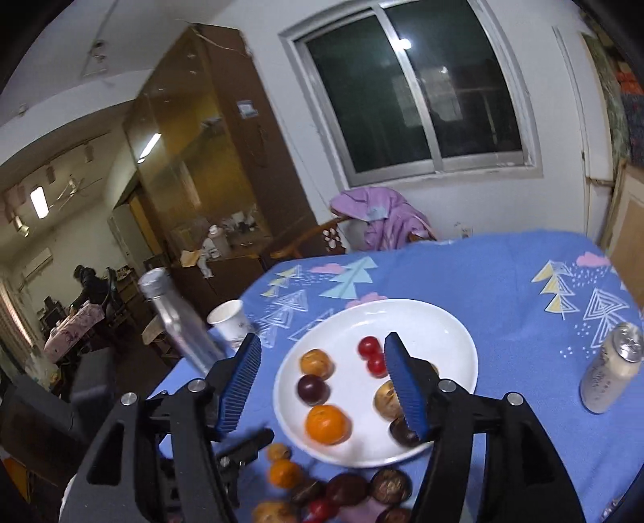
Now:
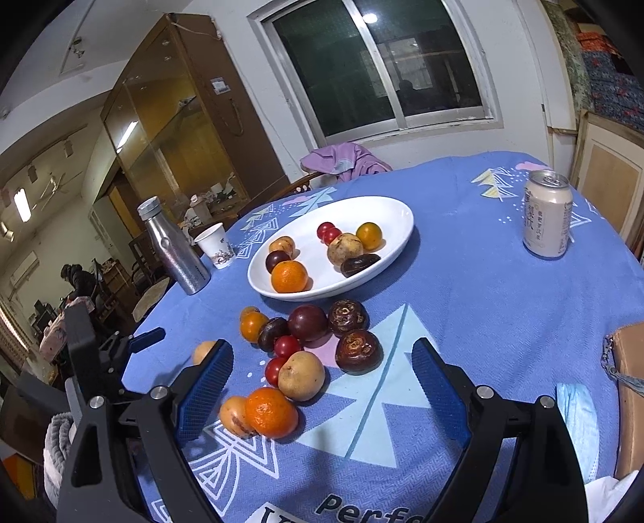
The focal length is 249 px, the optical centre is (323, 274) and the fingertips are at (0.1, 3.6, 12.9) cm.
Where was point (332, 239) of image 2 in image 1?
[379, 375]
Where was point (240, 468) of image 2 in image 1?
out of view
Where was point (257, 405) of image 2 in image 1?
out of view
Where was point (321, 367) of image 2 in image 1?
out of view
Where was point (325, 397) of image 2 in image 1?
out of view
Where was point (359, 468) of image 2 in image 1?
out of view
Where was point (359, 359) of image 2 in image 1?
out of view
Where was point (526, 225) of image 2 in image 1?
[589, 380]
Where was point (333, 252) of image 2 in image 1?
[383, 407]
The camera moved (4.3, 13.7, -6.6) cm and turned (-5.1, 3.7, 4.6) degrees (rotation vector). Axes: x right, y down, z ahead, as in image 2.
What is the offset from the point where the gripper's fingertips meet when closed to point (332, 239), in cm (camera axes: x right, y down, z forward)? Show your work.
Same point in image 1: (379, 375)
Lens distortion: small
Without the rotation = (379, 375) rotated by (5.1, -3.7, -4.6) degrees = (368, 345)
Parallax in y = 345 - 239 = 106 px
Pixels from centre = 345 - 274 = 71 px
Depth = (focal length · move down - pixels from centre · move ahead) / parallax = (249 · 13.7 - 71 · (-6.6)) / 106 = (3411.3 - (-468.6)) / 106 = 3879.9 / 106 = 36.6 cm
Right of the camera = (x - centre x) · depth / focal length = (332 - 323) · 36.6 / 249 = 1.3 cm
Down from the camera = (y - centre y) · depth / focal length = (239 - 274) · 36.6 / 249 = -5.1 cm
From the fingertips = (right, down, depth) - fingertips = (1.3, -5.1, 36.6) - (0.1, 3.6, 12.9) = (1.2, -8.7, 23.7) cm
If I closed now, would that point be between the fingertips? no
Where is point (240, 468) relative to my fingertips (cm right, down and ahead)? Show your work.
Same point in image 1: out of view, so can't triangulate
Depth ≈ 16.1 cm
Right of the camera ≈ -7.4 cm
Down from the camera ≈ 17.3 cm
From the fingertips = (right, down, depth) - fingertips = (-7.4, 17.3, 16.1) - (0.1, 3.6, 12.9) = (-7.5, 13.7, 3.2) cm
If I closed now, would that point be between the fingertips? no
